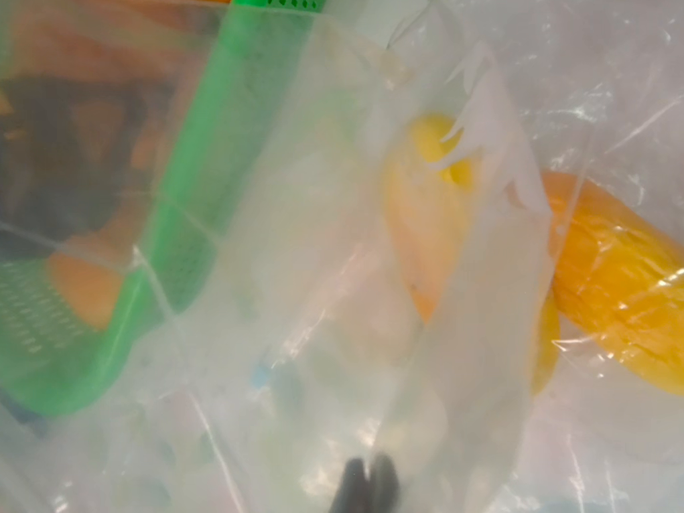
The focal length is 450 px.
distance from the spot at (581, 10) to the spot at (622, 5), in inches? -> Roughly 0.7 in.
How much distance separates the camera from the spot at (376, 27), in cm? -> Roughly 26.5 cm.
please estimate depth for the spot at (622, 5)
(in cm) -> Roughly 21.1 cm.
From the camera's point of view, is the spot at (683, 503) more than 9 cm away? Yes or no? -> Yes.
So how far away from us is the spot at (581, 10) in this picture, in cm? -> Roughly 21.8 cm.
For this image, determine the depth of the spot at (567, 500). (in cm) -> Roughly 23.9 cm.
